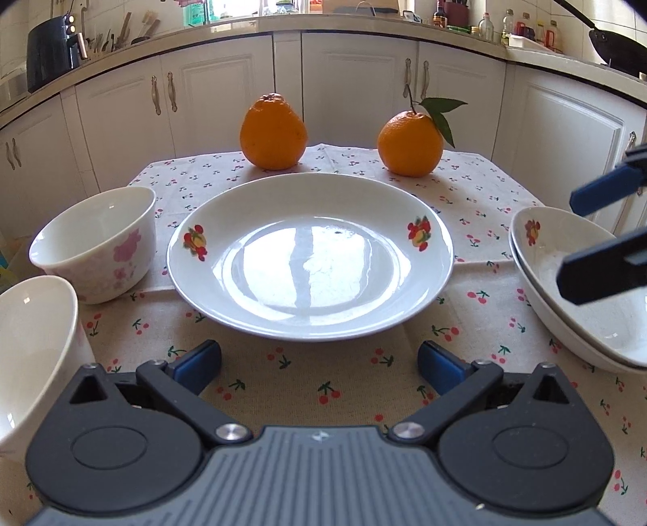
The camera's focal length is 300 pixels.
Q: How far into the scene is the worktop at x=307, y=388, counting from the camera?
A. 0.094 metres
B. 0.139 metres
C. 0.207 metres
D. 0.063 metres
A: B
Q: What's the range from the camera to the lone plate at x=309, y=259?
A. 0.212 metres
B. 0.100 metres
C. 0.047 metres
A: A
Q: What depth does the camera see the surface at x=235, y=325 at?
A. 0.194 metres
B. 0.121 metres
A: B
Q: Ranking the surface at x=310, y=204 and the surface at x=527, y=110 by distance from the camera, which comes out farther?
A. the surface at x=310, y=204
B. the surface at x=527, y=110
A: B
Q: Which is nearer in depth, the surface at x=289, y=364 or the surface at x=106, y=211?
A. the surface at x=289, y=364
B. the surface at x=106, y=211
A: A
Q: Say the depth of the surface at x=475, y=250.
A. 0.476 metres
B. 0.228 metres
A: B
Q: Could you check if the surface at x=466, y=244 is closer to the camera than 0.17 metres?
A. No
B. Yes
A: A
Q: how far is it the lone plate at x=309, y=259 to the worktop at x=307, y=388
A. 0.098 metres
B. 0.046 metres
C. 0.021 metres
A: A
